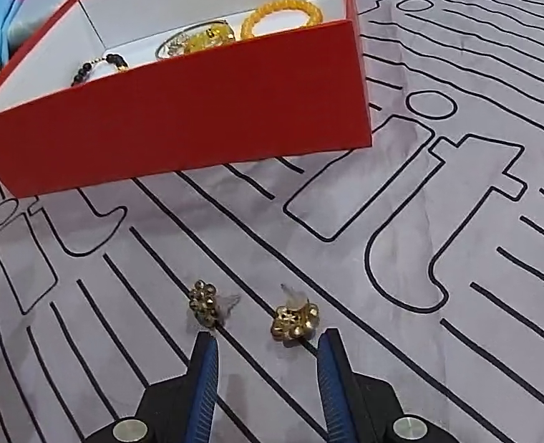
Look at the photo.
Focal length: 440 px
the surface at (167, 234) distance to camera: 20.4 cm
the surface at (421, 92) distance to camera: 21.5 cm
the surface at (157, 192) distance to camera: 22.3 cm
